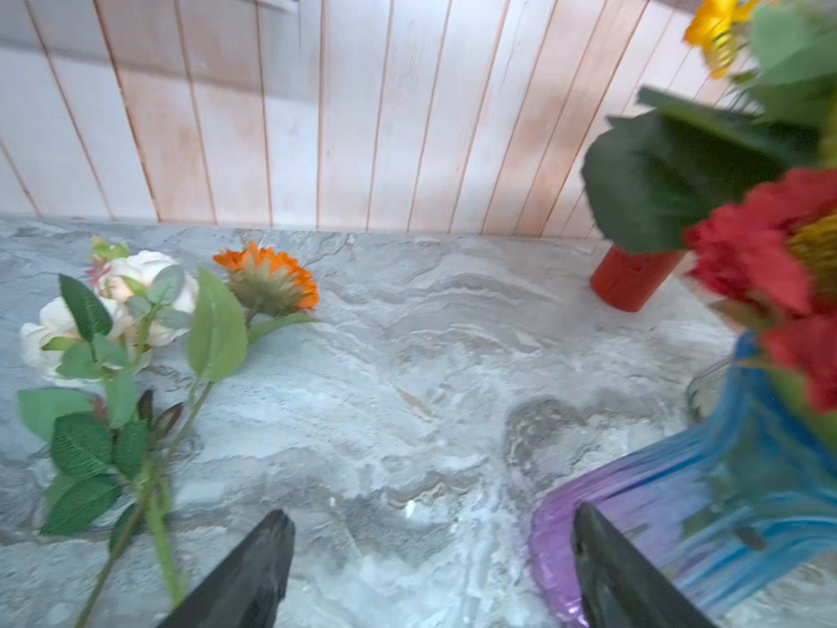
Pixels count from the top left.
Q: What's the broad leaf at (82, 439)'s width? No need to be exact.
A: about 0.04 meters
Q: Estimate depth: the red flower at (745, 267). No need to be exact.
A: about 0.10 meters
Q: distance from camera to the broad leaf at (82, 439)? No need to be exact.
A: about 0.25 meters
